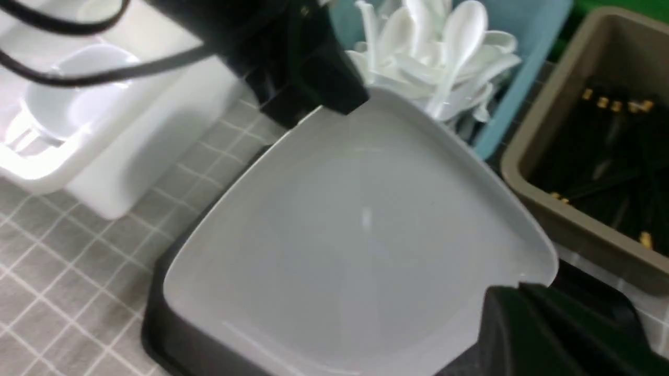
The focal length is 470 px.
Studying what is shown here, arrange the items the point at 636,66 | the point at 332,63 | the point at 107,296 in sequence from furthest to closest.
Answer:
the point at 636,66
the point at 107,296
the point at 332,63

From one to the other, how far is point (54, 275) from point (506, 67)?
0.517 m

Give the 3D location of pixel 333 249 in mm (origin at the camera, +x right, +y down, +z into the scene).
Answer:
(-7, 36, 319)

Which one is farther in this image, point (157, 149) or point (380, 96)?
point (157, 149)

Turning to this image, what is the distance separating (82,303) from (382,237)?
323 mm

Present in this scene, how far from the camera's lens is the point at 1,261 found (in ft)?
1.582

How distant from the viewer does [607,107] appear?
58.7 cm

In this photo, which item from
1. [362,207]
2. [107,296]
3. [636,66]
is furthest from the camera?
[636,66]

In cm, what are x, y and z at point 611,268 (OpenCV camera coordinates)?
(26.7, 7.2, 47.6)

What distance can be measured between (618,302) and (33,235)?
0.592 meters

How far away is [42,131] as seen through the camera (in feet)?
1.521

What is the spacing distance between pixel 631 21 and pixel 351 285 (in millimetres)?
469

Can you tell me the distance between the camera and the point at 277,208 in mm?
314

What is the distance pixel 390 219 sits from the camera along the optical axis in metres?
0.316

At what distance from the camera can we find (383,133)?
0.308 m

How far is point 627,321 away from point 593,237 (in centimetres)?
8.8

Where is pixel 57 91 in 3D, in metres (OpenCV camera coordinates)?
(-0.303, -0.111, 0.505)

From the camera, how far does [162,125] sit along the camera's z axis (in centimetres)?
47.9

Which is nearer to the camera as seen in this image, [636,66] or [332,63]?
[332,63]

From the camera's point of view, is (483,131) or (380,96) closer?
(380,96)

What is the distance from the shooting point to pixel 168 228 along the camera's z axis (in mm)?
499

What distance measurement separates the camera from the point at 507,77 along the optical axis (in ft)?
1.733

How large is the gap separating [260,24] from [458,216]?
0.174 metres
